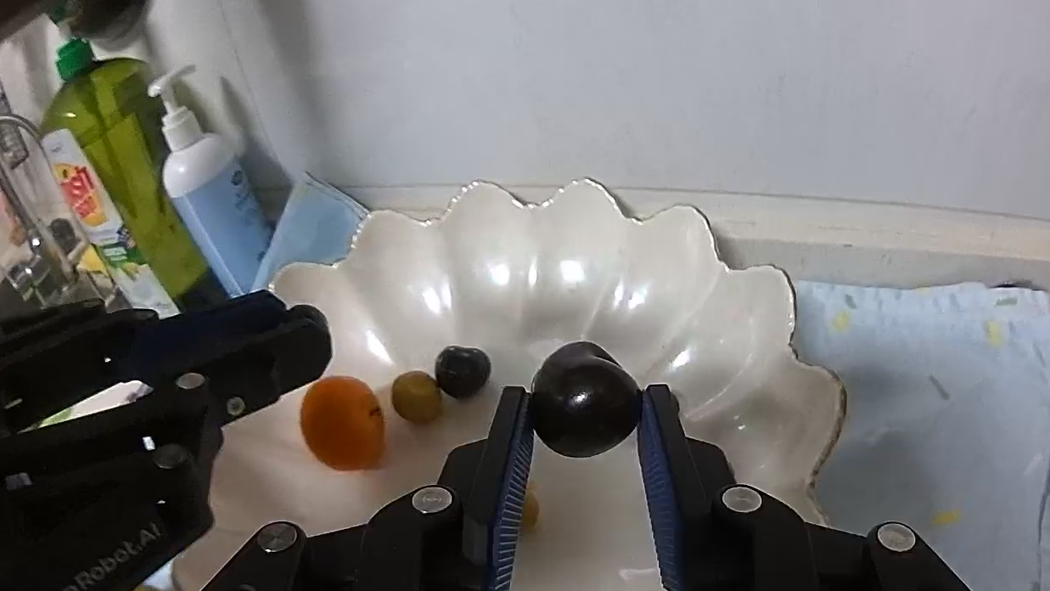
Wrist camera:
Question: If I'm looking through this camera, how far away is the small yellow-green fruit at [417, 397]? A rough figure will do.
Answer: Roughly 24 cm

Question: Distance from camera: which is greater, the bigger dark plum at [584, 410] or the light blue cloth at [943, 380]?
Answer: The light blue cloth

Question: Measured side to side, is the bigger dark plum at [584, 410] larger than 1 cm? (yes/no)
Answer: Yes

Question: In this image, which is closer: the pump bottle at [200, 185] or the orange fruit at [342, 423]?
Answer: The orange fruit

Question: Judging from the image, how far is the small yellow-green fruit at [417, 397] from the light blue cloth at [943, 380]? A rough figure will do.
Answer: Roughly 27 cm

